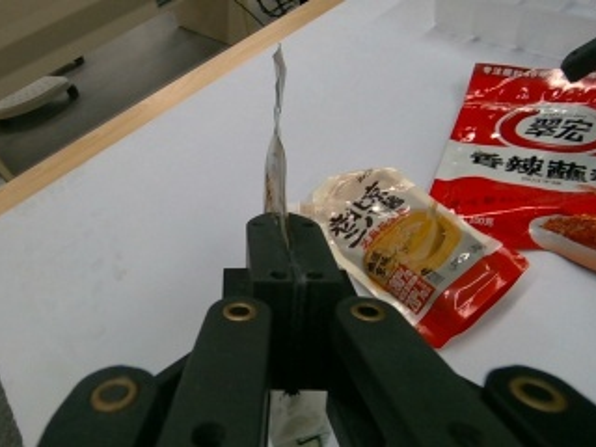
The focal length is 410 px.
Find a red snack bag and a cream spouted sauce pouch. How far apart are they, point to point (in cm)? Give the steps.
Red snack bag: at (533, 176), depth: about 32.4 cm
Cream spouted sauce pouch: at (425, 263), depth: about 28.0 cm
Difference in the image plane: about 12.7 cm
Depth difference = 32.4 - 28.0 = 4.4 cm
Straight-line distance = sqrt(difference in the image plane^2 + depth difference^2) = sqrt(12.7^2 + 4.4^2) = 13.4 cm
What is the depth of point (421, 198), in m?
0.319
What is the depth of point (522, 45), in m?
0.448
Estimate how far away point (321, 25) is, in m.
0.581
